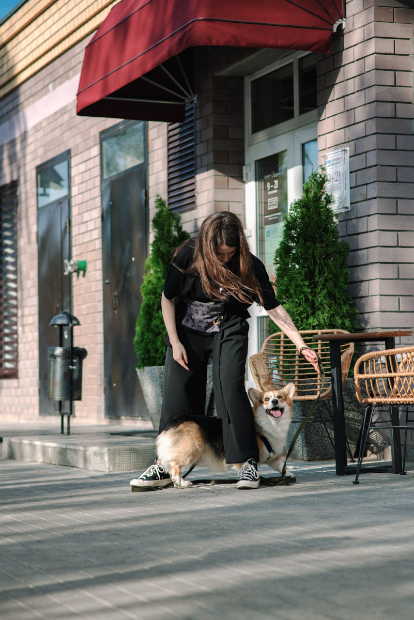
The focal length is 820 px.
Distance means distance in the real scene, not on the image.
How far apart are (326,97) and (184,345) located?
321cm

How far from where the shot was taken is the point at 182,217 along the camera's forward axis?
983 cm

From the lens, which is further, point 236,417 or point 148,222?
point 148,222

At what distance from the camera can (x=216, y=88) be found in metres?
9.23

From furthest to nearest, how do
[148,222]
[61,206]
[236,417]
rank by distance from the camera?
[61,206] → [148,222] → [236,417]

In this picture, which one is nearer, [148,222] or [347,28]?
[347,28]

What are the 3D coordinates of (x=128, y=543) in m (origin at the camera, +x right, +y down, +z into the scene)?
(-0.34, 1.02, 3.59)

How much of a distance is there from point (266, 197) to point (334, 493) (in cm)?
487

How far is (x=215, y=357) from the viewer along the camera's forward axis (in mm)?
5262

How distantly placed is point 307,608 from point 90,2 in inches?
433

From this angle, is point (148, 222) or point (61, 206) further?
point (61, 206)

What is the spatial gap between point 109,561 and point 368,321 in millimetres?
4031

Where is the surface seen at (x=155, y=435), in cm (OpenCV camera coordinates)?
(-54, 132, 862)

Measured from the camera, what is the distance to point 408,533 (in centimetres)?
354

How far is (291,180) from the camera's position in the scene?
28.4ft

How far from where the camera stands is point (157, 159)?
34.3 feet

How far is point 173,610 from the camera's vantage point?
2545mm

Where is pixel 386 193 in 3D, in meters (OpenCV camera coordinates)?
(1.48, -0.96, 6.75)

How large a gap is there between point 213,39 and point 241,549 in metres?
4.76

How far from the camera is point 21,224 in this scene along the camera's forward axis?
14.8 m

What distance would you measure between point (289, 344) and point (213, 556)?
155 inches

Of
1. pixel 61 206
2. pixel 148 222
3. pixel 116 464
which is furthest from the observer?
pixel 61 206

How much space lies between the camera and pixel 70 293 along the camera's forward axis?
12.7 metres
